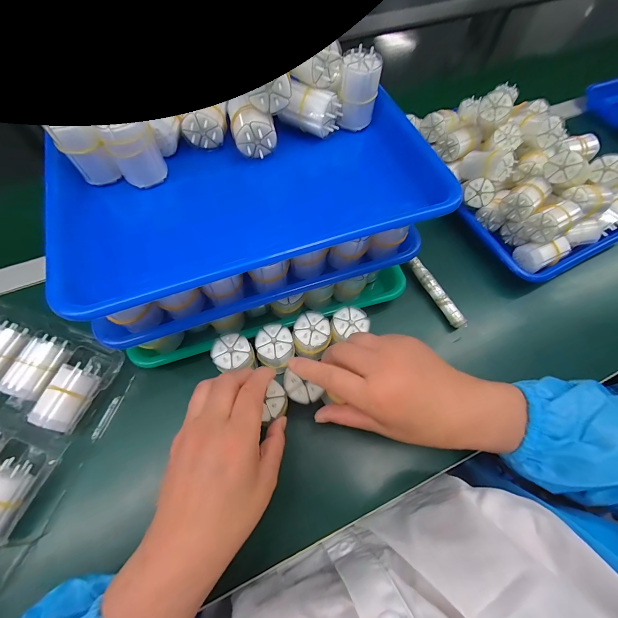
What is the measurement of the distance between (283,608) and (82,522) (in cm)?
23.0

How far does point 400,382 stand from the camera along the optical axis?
23.8 cm

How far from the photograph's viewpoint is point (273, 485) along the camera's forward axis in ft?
0.786

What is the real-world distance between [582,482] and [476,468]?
0.119 m

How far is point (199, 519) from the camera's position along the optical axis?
0.636 ft

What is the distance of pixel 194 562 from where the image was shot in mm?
187

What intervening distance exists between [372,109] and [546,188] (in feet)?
0.846

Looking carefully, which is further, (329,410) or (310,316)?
(310,316)

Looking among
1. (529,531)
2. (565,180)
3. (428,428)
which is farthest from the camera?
(565,180)

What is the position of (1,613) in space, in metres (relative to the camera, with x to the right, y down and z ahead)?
(-0.266, 0.263, 0.263)

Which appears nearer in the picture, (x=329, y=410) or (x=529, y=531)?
(x=529, y=531)

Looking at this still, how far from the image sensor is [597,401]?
0.798ft

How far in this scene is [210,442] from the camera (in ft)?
0.707

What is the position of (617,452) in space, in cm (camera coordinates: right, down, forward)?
(22.1, 10.3, 21.8)

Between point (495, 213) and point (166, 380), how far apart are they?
477 millimetres

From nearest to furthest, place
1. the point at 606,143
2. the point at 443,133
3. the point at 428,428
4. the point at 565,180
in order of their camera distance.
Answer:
the point at 428,428
the point at 565,180
the point at 443,133
the point at 606,143

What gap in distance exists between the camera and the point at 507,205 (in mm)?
401

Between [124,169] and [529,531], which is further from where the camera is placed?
[124,169]

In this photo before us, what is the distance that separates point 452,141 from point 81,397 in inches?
21.80

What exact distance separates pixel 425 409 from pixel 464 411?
30mm

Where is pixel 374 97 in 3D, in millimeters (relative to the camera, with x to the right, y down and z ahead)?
(65, -213, 306)

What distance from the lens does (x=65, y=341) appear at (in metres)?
0.337

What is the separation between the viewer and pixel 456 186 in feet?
0.853
